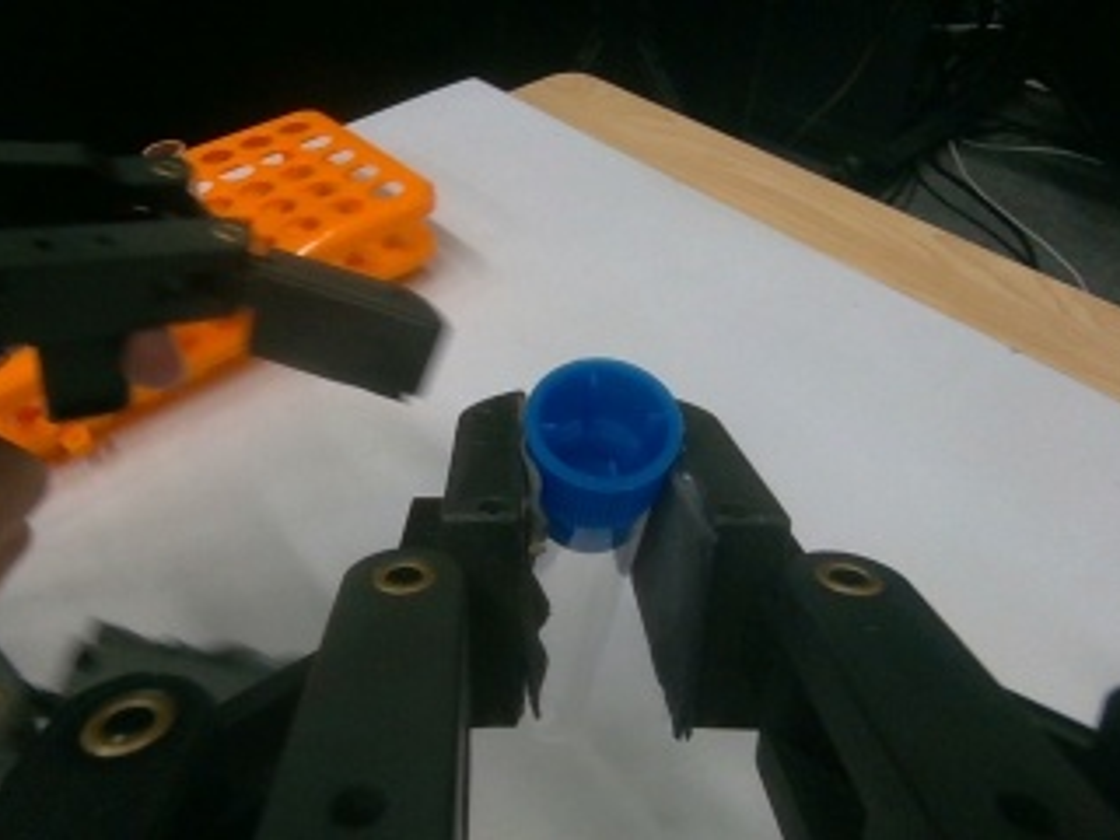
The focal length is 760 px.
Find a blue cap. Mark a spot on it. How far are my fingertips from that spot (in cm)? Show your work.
Where the fingertips would meet: pixel (566, 463), depth ≈ 11.2 cm
Blue cap: pixel (603, 449), depth ≈ 9.9 cm
Forward = object depth - fingertip depth = 9.9 - 11.2 = -1.3 cm
Right of the fingertips ≈ 0.4 cm
Down from the fingertips ≈ -0.3 cm
Straight-line distance = √(forward² + right² + down²) = √((-1.3)² + 0.4² + (-0.3)²) = 1.4 cm
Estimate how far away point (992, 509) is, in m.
0.277
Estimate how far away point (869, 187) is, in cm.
153.3
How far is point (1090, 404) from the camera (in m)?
0.310
